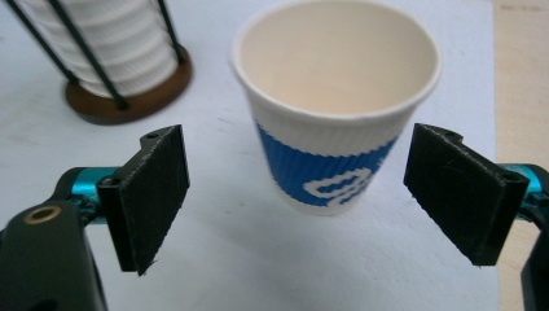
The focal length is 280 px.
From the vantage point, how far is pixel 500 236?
0.234ft

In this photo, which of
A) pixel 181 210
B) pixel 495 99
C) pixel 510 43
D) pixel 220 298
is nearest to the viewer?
pixel 220 298

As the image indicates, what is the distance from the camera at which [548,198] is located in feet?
0.233

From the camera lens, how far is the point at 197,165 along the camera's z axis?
18.9cm

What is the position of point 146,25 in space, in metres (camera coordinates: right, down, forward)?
(-0.090, -0.092, 0.197)

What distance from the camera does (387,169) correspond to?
179 millimetres

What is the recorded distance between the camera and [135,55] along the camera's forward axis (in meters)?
0.200

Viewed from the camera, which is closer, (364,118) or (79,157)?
(364,118)

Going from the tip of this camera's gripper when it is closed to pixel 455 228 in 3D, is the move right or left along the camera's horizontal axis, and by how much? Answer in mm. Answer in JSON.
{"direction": "right", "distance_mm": 45}

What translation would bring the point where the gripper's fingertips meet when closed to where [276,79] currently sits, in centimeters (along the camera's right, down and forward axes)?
(-0.8, -4.4, 2.6)

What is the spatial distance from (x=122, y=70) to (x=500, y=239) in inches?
8.94

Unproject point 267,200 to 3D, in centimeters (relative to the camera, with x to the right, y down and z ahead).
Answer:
(-0.4, 2.7, 17.0)

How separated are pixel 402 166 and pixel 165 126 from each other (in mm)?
171

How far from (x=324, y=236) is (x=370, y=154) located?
6.3 centimetres

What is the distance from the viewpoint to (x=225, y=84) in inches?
9.43

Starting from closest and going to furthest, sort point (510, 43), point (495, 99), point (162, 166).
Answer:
point (162, 166)
point (495, 99)
point (510, 43)

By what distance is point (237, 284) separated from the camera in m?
0.142

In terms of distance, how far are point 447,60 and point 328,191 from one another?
195 millimetres

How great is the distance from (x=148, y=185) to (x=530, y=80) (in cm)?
30.8

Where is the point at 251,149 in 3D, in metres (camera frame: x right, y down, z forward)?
(-0.015, -0.004, 0.195)

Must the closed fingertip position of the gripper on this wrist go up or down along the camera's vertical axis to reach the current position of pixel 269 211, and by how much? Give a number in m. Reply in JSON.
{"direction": "down", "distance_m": 0.027}

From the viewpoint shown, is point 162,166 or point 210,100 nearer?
point 162,166

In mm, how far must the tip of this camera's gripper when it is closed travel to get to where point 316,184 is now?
19

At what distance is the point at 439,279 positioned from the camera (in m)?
0.138

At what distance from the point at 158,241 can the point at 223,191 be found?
0.303 ft

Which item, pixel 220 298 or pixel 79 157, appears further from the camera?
pixel 79 157

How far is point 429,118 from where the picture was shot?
0.666 ft
